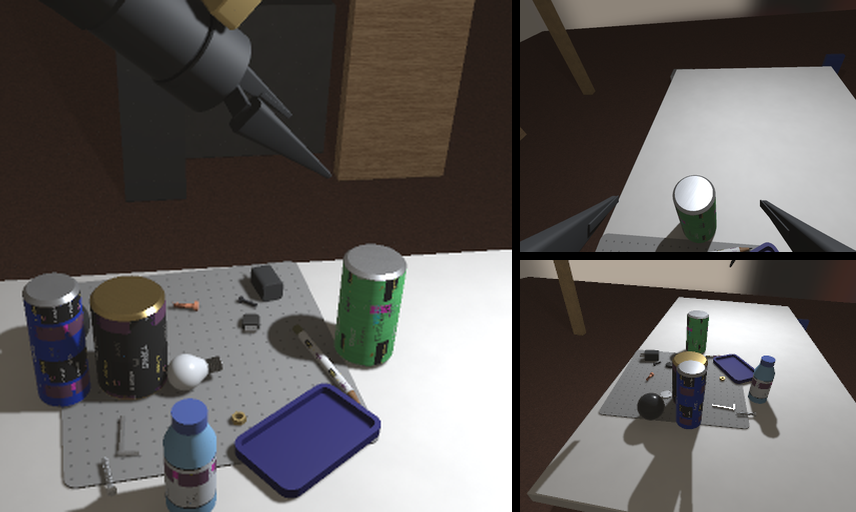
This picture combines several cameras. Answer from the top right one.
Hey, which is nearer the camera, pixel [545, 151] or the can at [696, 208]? It looks like the can at [696, 208] is nearer.
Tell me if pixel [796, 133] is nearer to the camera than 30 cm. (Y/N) N
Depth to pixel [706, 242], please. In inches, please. Looks like 14.3 in.
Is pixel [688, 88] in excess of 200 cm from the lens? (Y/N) N
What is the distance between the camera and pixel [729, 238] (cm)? Maybe 36.6 cm.
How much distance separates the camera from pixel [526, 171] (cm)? It's 158.6 cm away.
